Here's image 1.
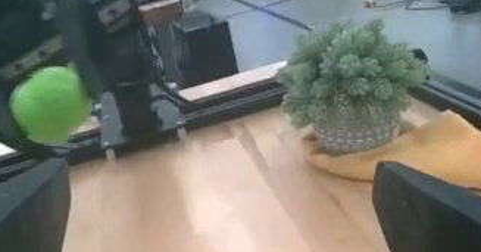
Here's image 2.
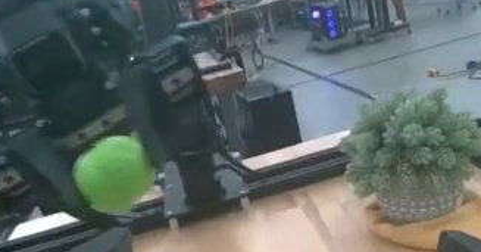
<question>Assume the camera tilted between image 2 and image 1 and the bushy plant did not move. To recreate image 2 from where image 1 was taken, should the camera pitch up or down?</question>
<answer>Up.</answer>
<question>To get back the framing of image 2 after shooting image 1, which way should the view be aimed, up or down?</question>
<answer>Up.</answer>
